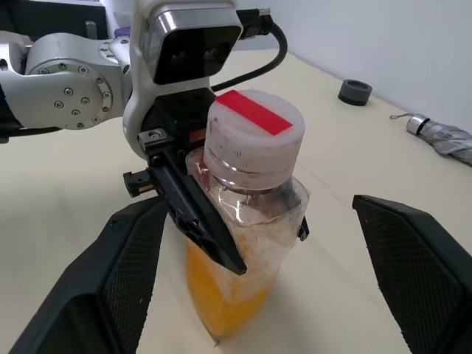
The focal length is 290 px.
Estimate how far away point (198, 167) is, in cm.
13.8
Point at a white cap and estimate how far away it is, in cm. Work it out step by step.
Location: (248, 158)
Edges: (207, 128), (297, 152)
Span in pixels = √((297 - 207)² + (152 - 128)²) = 93 px
Actual span ≈ 3.8 cm
Depth = focal length × actual span / span in pixels = 290 × 3.8 / 93 = 11.8 cm
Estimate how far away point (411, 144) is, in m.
0.508
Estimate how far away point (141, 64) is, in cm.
15.4
